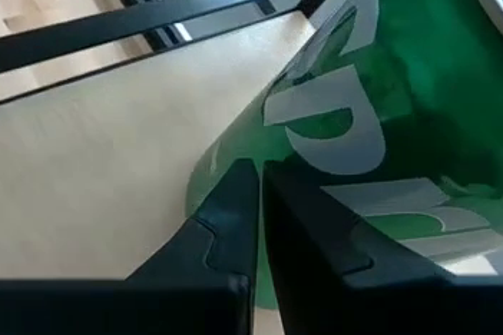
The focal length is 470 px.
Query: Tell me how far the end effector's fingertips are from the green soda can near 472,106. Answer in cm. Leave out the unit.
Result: 4.7
